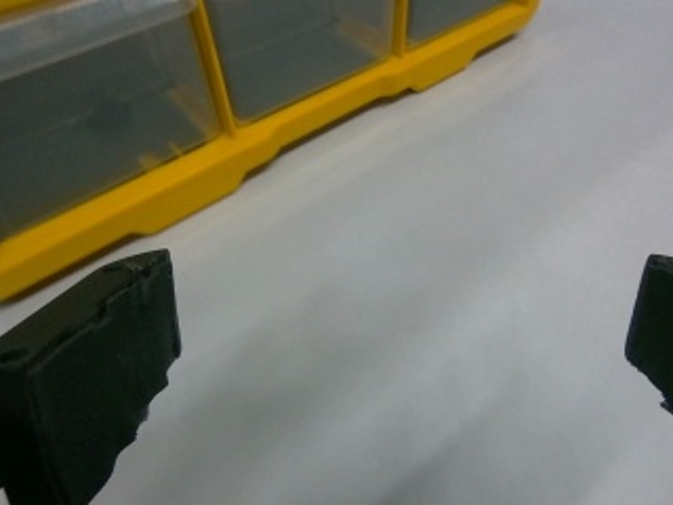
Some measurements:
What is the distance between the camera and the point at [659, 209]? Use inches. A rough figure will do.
9 in

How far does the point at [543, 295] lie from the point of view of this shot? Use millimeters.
200 mm

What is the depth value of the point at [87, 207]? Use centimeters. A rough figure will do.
21 cm

